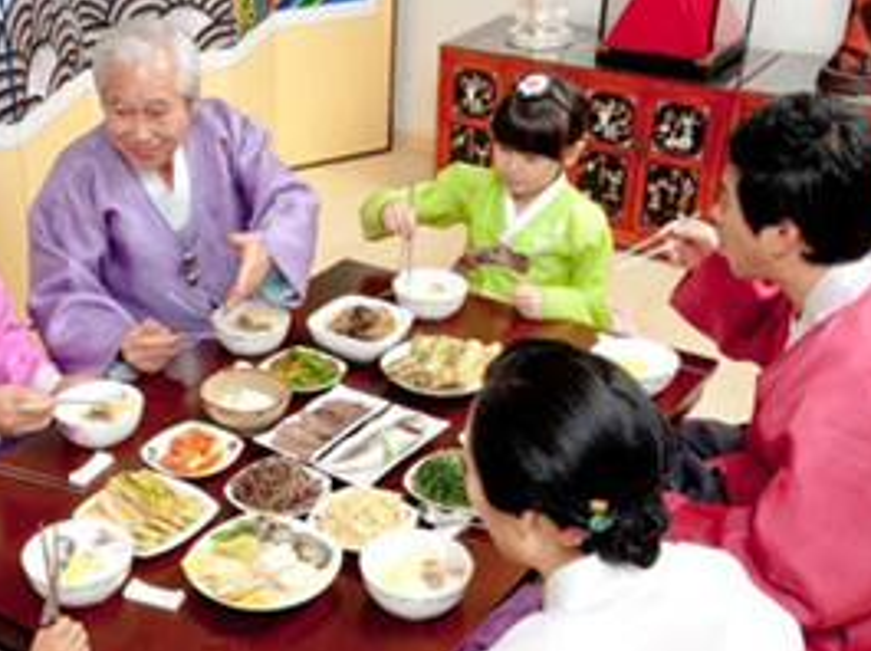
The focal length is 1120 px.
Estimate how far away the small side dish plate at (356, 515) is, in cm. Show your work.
Edge pixels: (320, 531), (400, 494)
Real size ~ 15.2 cm
Apparent size = sqrt((400 - 320)**2 + (531 - 494)**2) = 88 px
Depth = focal length * real size / apparent size = 1120 * 15.2 / 88 = 193.5 cm
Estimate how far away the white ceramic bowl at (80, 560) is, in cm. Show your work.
Edge pixels: (19, 559), (133, 559)
Real size ~ 18.7 cm
Apparent size = 133 - 19 = 114 px
Depth = focal length * real size / apparent size = 1120 * 18.7 / 114 = 183.7 cm
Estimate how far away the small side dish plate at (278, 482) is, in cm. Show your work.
Edge pixels: (228, 480), (329, 490)
Real size ~ 18.2 cm
Apparent size = sqrt((329 - 228)**2 + (490 - 480)**2) = 101 px
Depth = focal length * real size / apparent size = 1120 * 18.2 / 101 = 201.8 cm
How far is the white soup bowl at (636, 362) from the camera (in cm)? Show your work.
Edge pixels: (600, 334), (669, 385)
Real size ~ 18.3 cm
Apparent size = sqrt((669 - 600)**2 + (385 - 334)**2) = 86 px
Depth = focal length * real size / apparent size = 1120 * 18.3 / 86 = 238.3 cm
